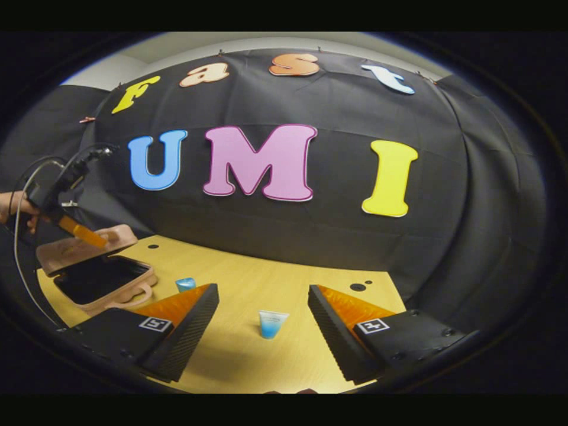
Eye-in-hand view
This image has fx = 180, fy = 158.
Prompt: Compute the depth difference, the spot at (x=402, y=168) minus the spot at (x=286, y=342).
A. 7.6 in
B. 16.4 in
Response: A.

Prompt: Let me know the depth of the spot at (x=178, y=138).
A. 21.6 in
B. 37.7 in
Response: A.

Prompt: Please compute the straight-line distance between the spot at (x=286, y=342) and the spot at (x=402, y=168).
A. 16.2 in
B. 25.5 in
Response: B.

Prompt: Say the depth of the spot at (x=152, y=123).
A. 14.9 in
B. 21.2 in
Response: B.

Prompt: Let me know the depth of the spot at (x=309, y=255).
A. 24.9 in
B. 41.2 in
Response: A.

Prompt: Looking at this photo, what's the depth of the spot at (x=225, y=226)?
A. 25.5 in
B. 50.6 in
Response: A.

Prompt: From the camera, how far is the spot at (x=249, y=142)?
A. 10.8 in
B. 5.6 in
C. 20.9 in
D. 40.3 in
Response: C.

